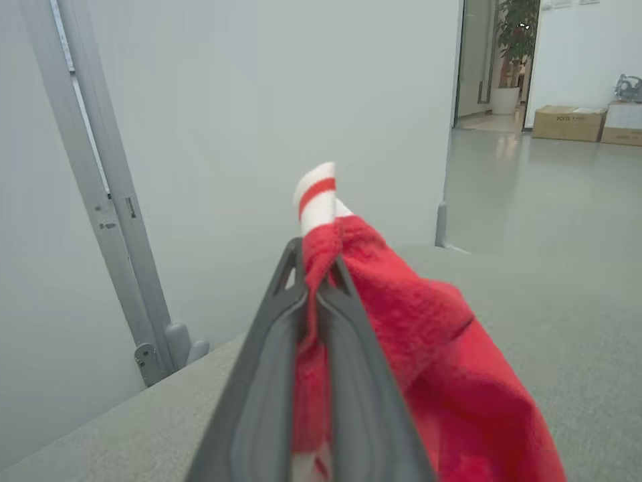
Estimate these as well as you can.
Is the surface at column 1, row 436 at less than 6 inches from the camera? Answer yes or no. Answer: no
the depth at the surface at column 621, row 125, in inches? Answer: 98.3
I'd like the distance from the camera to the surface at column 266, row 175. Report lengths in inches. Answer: 20.3
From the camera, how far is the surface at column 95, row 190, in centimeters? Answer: 37.3
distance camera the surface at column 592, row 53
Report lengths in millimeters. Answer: 2587
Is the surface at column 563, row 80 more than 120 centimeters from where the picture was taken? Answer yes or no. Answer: yes
